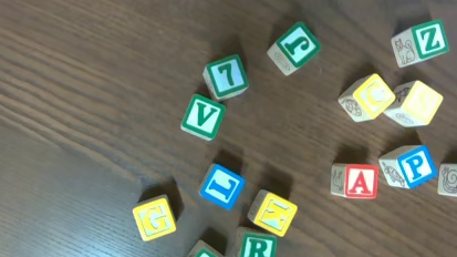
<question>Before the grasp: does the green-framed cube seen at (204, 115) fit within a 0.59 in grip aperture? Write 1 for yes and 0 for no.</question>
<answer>0</answer>
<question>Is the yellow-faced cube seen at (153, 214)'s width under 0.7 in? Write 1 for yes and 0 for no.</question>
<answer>0</answer>
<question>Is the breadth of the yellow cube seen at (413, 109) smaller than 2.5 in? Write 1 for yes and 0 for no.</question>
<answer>1</answer>
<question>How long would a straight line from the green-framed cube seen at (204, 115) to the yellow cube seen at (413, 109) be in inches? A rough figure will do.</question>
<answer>7 in or so.</answer>
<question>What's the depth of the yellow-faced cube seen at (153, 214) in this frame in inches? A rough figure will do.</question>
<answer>It's roughly 12 in from the lens.</answer>
